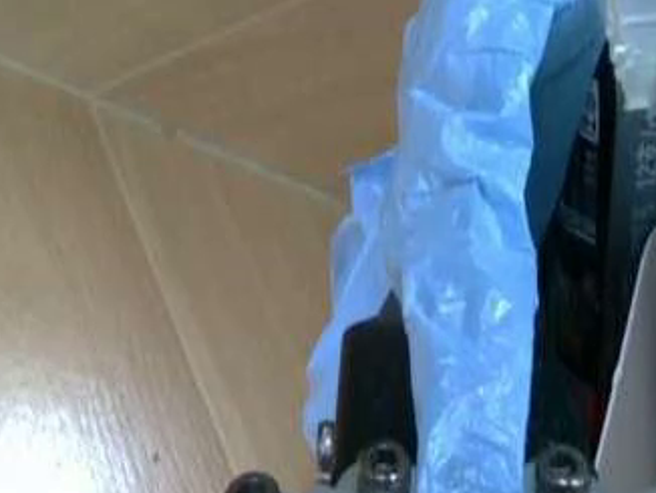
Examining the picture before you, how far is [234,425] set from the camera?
30.9 cm

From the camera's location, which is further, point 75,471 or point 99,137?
point 99,137

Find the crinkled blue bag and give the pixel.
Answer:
(475, 324)

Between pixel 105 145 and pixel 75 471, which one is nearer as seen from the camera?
pixel 75 471

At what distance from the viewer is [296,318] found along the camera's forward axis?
0.329 metres

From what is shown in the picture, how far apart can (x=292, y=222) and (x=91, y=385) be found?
113 millimetres

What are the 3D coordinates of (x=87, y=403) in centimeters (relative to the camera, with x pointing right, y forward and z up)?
(-10.9, 30.2, -5.4)

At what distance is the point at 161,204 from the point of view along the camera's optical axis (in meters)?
0.337

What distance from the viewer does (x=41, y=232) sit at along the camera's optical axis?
323mm

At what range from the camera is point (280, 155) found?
35.5 cm

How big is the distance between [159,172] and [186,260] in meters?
0.039

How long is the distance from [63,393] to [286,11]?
0.196 metres

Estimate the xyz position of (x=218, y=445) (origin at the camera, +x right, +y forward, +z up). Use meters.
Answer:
(-0.051, 0.305, -0.070)

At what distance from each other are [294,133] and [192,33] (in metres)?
0.070

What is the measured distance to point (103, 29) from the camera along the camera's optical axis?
36.2 centimetres

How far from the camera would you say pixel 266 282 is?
0.332 m

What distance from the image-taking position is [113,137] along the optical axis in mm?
344
